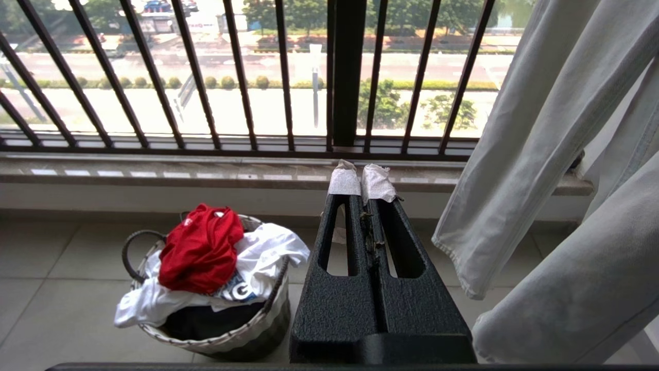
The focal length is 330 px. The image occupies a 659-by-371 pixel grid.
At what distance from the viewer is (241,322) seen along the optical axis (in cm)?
66.1

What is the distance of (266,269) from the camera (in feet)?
2.248

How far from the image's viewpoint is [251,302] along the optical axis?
2.185ft

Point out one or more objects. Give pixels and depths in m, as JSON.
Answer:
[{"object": "small round woven laundry basket", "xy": [226, 340], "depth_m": 0.627}, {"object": "crumpled white printed garment", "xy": [257, 248], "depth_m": 0.729}]

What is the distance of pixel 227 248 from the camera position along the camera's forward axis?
70.3 centimetres

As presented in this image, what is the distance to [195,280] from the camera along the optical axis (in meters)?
0.671

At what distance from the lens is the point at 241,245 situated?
0.738 m

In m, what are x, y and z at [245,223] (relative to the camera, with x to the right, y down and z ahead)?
(-0.201, 0.093, 0.821)

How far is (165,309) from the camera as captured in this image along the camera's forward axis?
68.4 cm

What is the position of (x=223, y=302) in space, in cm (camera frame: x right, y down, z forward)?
(-21.2, 23.8, 67.8)

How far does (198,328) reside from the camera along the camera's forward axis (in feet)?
2.212
